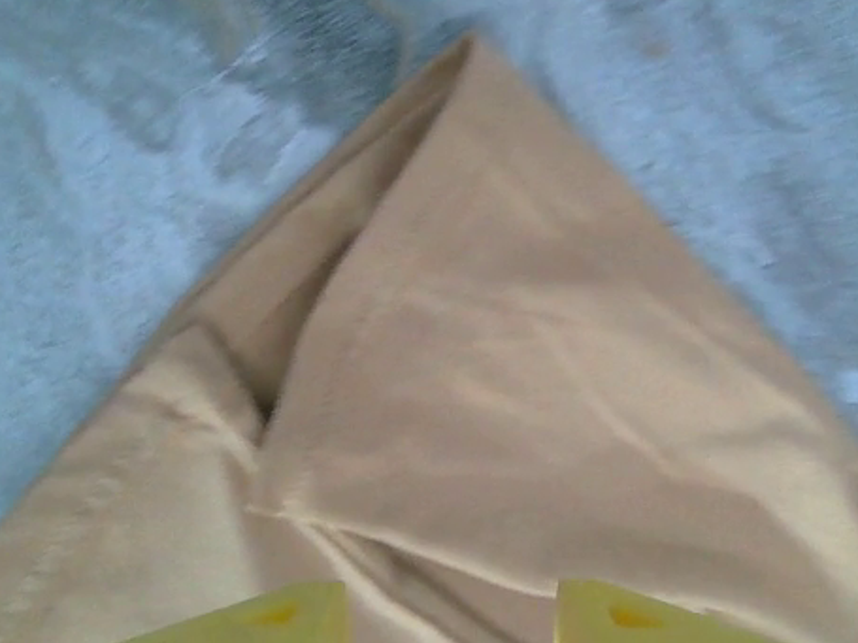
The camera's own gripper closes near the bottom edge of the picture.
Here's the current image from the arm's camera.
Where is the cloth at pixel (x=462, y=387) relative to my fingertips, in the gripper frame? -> 0.3 cm to the right; 2.4 cm down; 10.4 cm forward
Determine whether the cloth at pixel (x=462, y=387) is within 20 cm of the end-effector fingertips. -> yep
